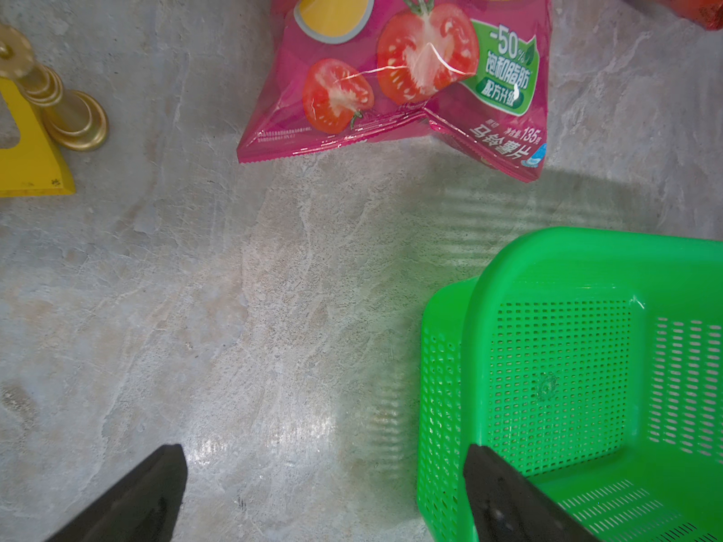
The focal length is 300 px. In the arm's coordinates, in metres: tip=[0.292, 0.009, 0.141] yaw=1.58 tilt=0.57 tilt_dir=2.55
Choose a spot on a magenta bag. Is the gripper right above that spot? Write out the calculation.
Magenta bag: pixel (384, 70)
Going straight down, the gripper lands at: (266, 355)
Offset right in the image ≈ 0.046 m
Offset up in the image ≈ 0.148 m
Image right, in the arm's axes = (cos(yaw), sin(yaw)) = (cos(1.58), sin(1.58)) = (-0.009, 1.000)
Image up, in the arm's axes = (-sin(yaw), cos(yaw)) = (-1.000, -0.009)
Move = offset right * image right + offset up * image up = 0.046 * (-0.009, 1.000) + 0.148 * (-1.000, -0.009) = (-0.148, 0.045) m
Goal = tip + move = (0.292, 0.009) + (-0.148, 0.045) = (0.144, 0.054) m
Length of the move = sqrt((-0.148)^2 + 0.045^2) = 0.155 m
Lined up (within 0.02 m)? 0.155 >= 0.02, so no
